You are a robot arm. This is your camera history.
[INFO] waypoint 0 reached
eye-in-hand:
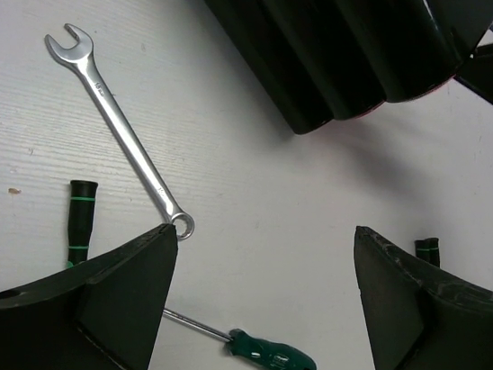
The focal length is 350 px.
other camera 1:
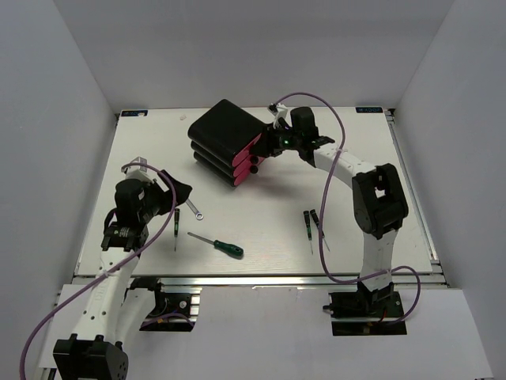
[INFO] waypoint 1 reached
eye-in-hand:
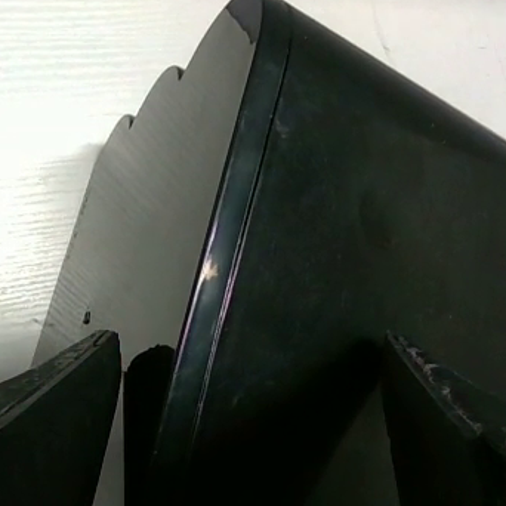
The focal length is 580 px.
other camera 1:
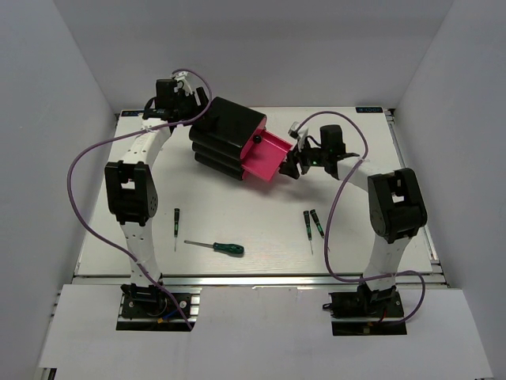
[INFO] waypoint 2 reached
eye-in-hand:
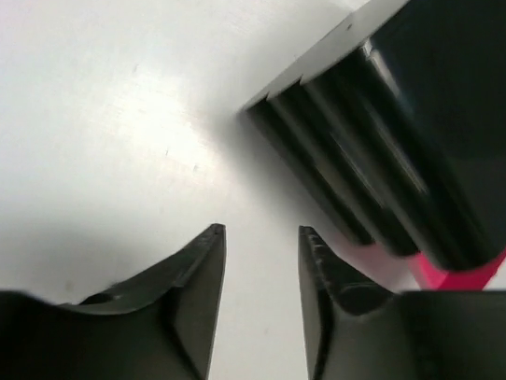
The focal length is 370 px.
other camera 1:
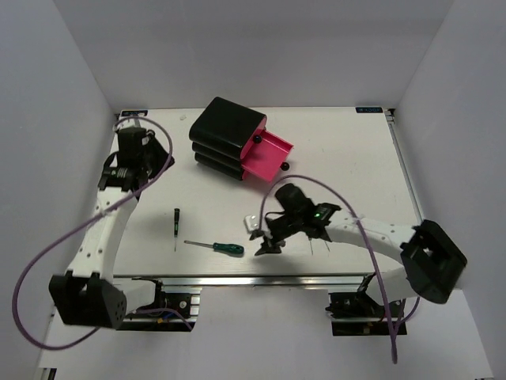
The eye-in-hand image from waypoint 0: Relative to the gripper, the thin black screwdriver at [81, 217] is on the left.
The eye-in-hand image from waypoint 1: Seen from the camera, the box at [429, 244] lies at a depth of 0.156 m.
